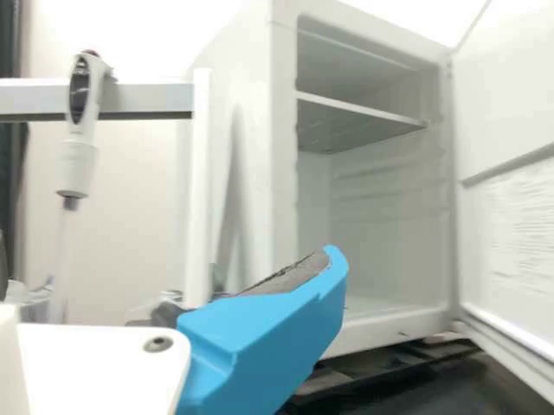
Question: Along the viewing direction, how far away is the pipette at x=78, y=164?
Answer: 15.6 in

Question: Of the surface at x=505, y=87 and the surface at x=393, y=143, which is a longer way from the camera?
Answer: The surface at x=393, y=143

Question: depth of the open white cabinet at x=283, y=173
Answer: 16.3 in

